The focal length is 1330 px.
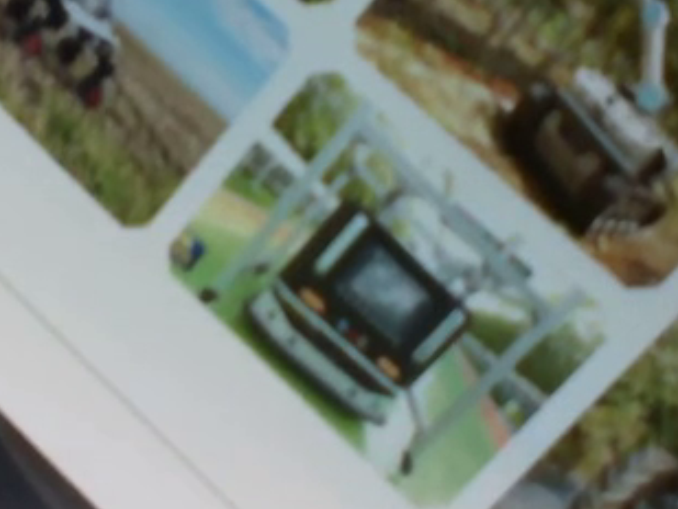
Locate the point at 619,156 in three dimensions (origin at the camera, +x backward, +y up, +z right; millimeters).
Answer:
(-121, 9, 25)

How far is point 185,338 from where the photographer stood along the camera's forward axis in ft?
0.412

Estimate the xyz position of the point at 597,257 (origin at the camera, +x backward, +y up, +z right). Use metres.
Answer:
(-0.121, 0.000, 0.023)

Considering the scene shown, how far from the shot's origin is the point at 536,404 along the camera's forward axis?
0.121m

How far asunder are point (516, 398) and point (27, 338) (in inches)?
1.86

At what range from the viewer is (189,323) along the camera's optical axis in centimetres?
12.6

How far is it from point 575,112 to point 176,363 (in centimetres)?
4.4

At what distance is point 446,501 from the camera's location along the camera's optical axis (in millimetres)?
121

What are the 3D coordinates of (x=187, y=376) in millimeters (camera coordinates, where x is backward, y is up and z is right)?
(-125, -12, -14)

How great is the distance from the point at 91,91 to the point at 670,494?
0.218 feet

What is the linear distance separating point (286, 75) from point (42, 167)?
0.026 m

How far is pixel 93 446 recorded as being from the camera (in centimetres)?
12.8

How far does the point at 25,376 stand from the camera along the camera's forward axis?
0.129 m

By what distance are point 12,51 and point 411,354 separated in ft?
0.168

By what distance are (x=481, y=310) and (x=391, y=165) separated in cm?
1.6

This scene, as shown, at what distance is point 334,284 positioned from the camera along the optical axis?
124 millimetres

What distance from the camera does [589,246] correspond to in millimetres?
121

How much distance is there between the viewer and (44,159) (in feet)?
0.430
